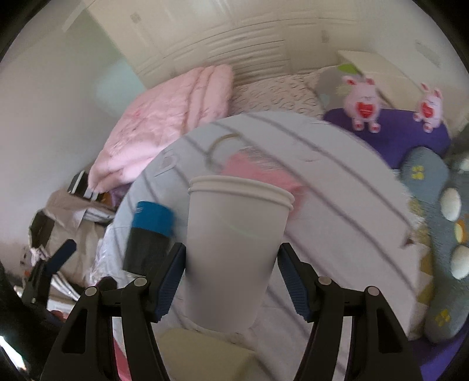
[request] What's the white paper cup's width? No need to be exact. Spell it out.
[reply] two inches
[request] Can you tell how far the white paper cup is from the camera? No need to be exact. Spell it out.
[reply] four inches
